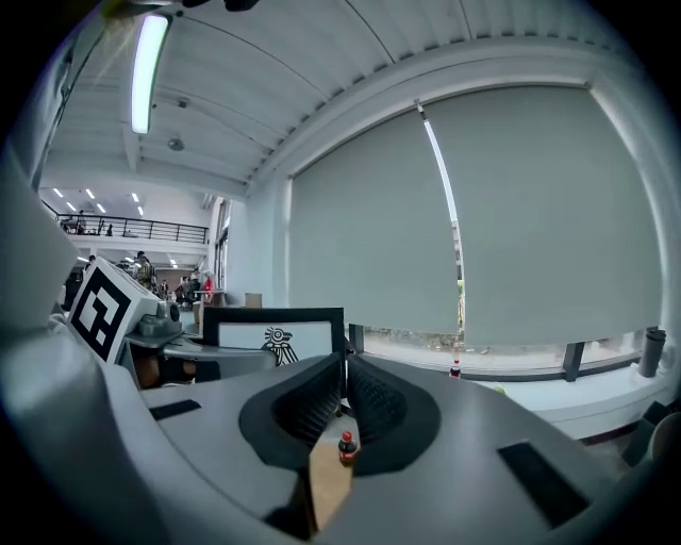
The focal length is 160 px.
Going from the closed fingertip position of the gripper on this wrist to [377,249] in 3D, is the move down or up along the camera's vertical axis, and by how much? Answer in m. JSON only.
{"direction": "up", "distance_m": 0.249}

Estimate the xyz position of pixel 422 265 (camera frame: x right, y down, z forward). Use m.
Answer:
(0.541, -0.057, 1.066)

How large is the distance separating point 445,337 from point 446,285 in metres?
0.449

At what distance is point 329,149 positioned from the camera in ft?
5.288

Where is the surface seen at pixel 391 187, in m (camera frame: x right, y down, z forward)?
(0.369, -0.708, 1.204)

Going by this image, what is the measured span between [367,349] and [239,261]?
2.700m

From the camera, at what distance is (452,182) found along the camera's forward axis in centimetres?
92.0

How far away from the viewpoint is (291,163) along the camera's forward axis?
71.29 inches

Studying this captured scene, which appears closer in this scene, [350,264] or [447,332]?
[447,332]

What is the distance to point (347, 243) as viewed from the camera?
146.4 cm

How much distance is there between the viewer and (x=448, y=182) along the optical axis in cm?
93.9

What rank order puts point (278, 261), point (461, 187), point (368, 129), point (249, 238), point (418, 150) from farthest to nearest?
point (249, 238) > point (278, 261) > point (368, 129) > point (418, 150) > point (461, 187)

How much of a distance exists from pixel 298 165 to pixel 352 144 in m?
0.803

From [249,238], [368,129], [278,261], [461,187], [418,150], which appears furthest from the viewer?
[249,238]

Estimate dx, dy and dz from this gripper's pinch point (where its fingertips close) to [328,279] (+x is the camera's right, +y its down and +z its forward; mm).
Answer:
(-173, 5, 1492)

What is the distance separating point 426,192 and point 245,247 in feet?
9.248

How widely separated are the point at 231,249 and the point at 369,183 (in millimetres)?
3278

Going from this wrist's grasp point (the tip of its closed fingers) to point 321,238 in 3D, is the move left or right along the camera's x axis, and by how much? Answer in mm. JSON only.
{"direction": "left", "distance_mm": 251}

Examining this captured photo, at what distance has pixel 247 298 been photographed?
237.5cm

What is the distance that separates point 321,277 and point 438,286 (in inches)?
43.40

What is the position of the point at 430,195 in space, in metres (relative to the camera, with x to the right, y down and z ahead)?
(0.614, -0.573, 1.024)

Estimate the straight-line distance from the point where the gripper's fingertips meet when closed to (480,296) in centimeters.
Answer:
112.7

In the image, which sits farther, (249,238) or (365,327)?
(249,238)

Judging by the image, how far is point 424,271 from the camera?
1.060 meters

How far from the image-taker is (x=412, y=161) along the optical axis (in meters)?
1.087

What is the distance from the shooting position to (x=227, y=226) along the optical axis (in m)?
4.298
